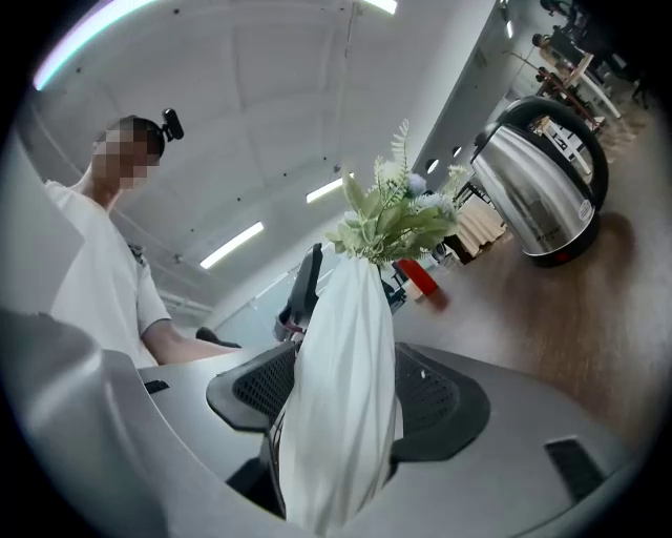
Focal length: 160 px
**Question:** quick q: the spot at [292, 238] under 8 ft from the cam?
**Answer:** No

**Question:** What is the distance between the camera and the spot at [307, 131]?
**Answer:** About 7.6 ft.

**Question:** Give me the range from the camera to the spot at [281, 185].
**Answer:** The camera is 9.4 ft from the spot at [281, 185].

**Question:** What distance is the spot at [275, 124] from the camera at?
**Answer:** It's 6.1 ft away.

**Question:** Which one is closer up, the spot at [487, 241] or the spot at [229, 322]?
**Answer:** The spot at [487, 241] is closer.

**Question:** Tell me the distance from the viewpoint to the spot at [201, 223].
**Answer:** 7.1 ft.

